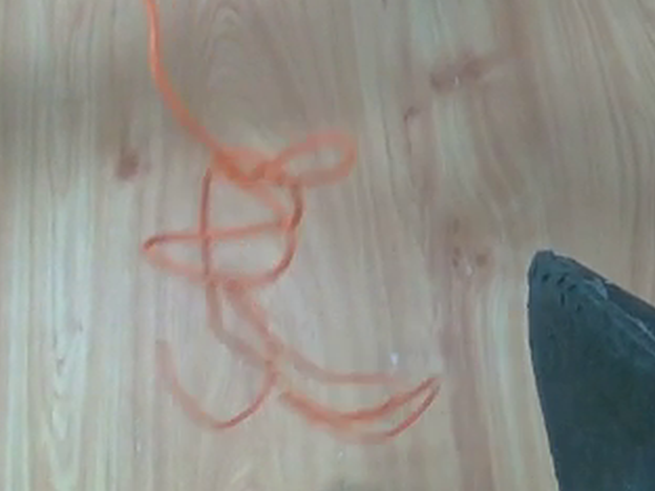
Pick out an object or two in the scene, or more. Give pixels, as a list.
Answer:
- cables (250, 242)

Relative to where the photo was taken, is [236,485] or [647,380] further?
[236,485]

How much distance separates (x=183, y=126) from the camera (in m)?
0.445

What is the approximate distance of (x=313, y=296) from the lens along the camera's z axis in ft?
1.357

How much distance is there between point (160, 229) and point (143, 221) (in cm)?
1.0

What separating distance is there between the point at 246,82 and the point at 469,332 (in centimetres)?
16.3

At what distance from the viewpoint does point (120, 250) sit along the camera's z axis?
433 mm

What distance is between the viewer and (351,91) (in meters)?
0.437

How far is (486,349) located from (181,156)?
171mm

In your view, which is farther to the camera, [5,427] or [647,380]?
[5,427]

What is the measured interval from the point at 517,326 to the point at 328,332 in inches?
3.24

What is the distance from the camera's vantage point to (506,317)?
1.309 ft

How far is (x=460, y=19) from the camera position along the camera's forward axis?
17.23 inches

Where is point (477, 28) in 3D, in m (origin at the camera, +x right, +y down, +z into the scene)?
(0.073, -0.106, 0.436)

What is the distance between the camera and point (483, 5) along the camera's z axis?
0.438 m

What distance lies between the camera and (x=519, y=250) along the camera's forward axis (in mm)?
406

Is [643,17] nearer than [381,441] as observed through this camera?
No

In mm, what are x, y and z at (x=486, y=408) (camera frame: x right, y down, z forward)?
(66, 68, 391)
